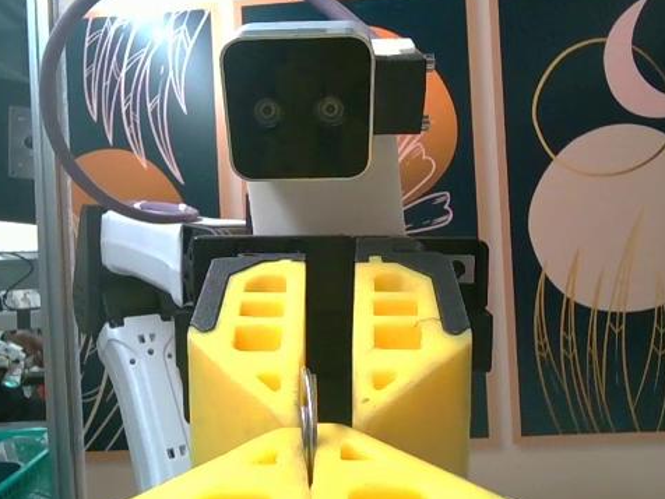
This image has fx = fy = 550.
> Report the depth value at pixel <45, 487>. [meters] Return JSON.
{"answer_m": 0.787}
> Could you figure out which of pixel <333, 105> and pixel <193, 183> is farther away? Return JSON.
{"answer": "pixel <193, 183>"}
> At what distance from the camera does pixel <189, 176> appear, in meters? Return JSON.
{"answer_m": 0.750}
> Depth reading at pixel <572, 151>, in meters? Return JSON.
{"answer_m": 0.761}
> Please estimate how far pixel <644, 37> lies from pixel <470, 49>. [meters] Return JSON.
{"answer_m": 0.233}
